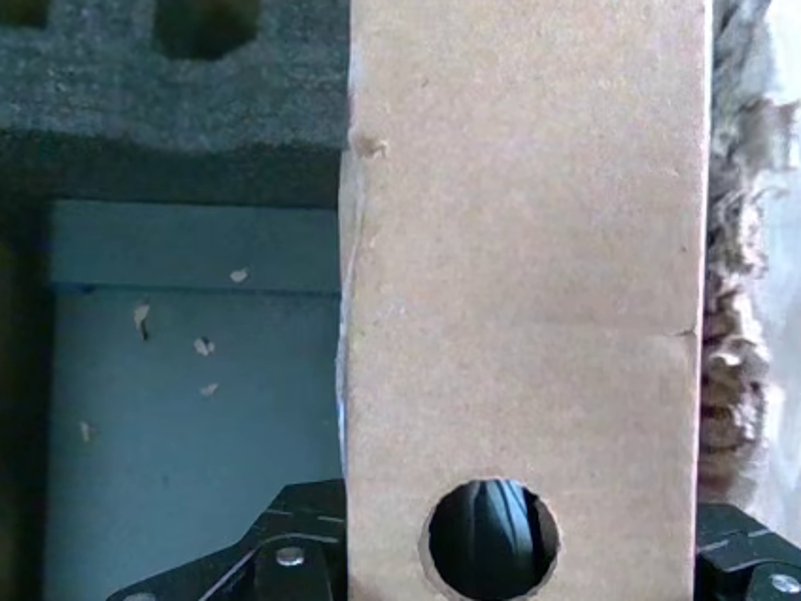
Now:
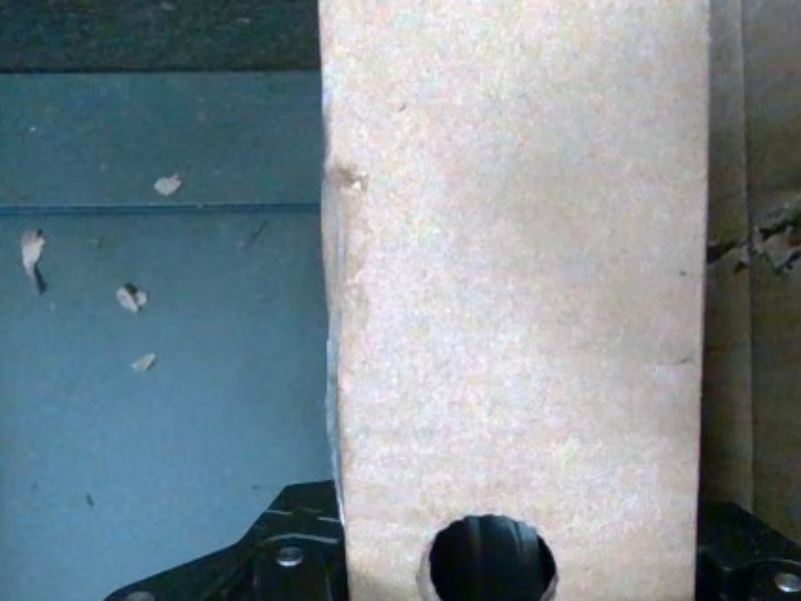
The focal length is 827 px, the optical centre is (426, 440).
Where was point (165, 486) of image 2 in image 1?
[217, 474]
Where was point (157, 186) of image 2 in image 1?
[232, 275]
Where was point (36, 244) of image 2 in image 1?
[144, 308]
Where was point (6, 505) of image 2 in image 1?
[108, 481]
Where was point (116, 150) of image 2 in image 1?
[206, 252]
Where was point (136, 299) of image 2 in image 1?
[208, 347]
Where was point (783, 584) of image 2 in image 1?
on the gripper
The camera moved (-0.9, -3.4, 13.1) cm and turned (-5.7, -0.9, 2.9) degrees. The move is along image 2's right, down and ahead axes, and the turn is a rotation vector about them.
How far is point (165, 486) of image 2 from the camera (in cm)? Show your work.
Match in image 1: (217, 474)
Lens distortion: small
Corrected for the turn = (217, 474) rotated by (5.7, 0.9, -2.9) degrees = (231, 402)
Parallax in y = 402 - 486 = -84 px
Pixels from centre = 402 - 440 = -38 px
Depth = (focal length * move down - pixels from centre * move ahead) / parallax = (827 * (-3.4) - (-38) * 13.1) / (-84) = (-2811.8 - (-497.8)) / (-84) = -2314 / (-84) = 27.5 cm
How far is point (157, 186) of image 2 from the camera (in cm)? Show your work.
Match in image 1: (232, 275)
Lens distortion: small
Corrected for the turn = (232, 275) rotated by (5.7, 0.9, -2.9) degrees = (231, 198)
Parallax in x = 231 - 157 = 74 px
Pixels from centre = 231 - 426 = -195 px
Depth = (focal length * move right - pixels from centre * move ahead) / parallax = (827 * (-0.9) - (-195) * 13.1) / 74 = (-744.3 - (-2554.5)) / 74 = 1810.2 / 74 = 24.5 cm
